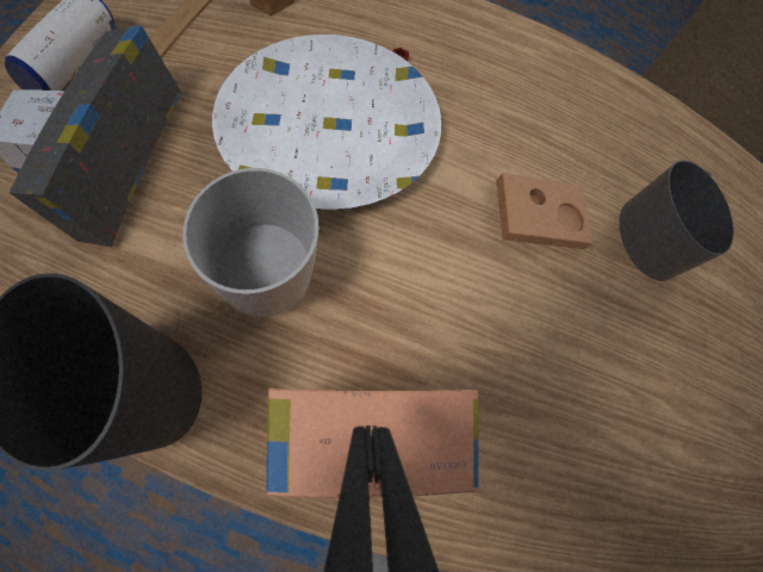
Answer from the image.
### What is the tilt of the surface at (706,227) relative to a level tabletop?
About 90 deg.

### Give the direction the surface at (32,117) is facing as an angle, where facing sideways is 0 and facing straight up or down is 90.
About 90 deg.

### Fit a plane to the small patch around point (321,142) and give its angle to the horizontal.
About 0 deg.

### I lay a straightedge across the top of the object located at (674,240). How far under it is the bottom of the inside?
About 2.7 inches.

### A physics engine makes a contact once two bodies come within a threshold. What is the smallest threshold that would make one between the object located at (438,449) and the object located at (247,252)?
About 2.2 inches.

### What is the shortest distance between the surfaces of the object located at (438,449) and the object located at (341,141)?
About 5.4 inches.

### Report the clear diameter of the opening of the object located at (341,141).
About 7.6 inches.

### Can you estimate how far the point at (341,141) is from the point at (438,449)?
About 10.5 inches.

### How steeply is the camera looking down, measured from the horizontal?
About 71 deg.

